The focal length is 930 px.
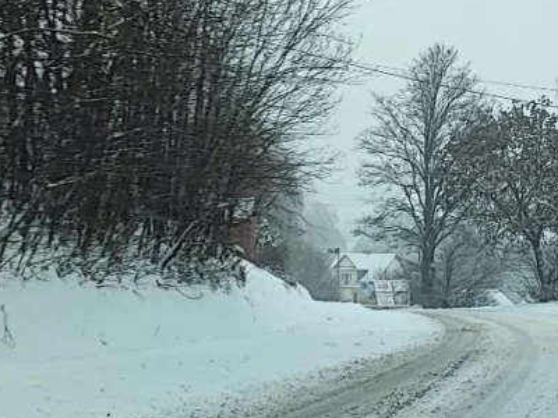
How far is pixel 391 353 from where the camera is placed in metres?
15.8

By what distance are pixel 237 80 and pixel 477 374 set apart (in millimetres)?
7126

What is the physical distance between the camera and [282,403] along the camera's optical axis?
396 inches

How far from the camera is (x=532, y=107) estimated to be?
43.2 m

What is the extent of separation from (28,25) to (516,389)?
753 centimetres

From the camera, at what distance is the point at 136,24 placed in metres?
13.4

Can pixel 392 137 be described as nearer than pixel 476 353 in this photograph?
No

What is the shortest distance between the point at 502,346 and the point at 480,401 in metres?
7.39

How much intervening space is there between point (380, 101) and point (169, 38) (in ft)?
116

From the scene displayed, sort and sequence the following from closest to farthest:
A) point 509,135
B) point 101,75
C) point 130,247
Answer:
1. point 101,75
2. point 130,247
3. point 509,135

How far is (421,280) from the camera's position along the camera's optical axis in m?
50.9

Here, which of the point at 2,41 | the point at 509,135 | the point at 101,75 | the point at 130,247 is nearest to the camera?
the point at 2,41

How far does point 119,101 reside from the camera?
1408 centimetres

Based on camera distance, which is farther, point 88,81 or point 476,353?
point 476,353

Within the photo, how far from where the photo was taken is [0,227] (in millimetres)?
12245

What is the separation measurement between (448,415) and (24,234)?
619cm

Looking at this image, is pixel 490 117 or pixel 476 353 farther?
pixel 490 117

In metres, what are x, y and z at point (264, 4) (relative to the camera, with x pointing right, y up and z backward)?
(-0.30, 3.83, -17.69)

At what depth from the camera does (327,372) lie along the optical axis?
12803 mm

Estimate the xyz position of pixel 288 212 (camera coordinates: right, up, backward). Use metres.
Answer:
(0.20, -0.09, -24.11)

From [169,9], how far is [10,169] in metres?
3.77

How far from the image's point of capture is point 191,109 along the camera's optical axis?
16.7m

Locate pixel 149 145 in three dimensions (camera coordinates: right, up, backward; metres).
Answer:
(-2.09, 1.03, -14.95)
